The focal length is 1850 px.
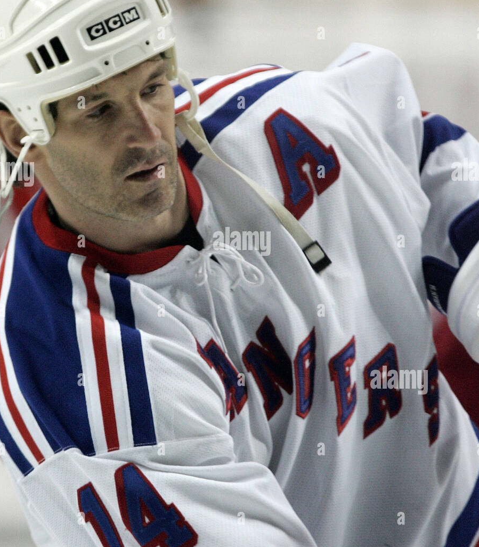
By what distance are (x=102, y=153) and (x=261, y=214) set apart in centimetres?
26

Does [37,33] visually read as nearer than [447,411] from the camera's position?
Yes

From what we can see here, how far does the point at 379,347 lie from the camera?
2.13 metres

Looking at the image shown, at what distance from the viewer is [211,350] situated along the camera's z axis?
1891 mm

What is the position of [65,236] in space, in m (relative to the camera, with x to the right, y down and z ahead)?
(-0.17, -0.04, 1.83)

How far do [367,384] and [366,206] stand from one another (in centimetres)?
20

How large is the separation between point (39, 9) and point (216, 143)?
361mm

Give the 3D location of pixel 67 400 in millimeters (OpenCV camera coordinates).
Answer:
(-162, 120, 1753)

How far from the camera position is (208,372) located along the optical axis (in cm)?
182

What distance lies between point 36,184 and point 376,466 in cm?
168

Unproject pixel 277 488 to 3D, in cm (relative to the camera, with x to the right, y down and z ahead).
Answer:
(4, 21, 184)

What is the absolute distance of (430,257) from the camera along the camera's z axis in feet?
7.10

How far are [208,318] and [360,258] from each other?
0.27 metres

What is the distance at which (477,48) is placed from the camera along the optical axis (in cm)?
508

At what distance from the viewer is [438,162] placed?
227 cm

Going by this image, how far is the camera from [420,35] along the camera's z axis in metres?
4.92

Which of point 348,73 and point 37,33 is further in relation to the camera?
point 348,73

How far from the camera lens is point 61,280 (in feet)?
5.90

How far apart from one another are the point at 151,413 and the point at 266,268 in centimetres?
28

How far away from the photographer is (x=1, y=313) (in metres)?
1.82
